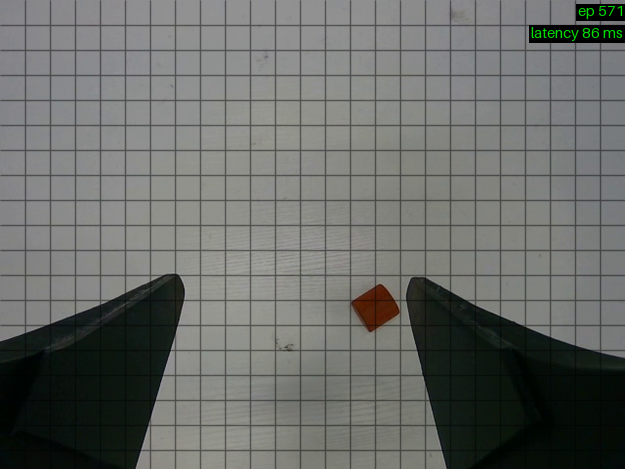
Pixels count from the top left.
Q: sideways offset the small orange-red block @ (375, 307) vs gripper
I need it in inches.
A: right by 2.3 inches
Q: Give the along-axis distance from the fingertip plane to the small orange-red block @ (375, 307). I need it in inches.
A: approximately 2.8 inches
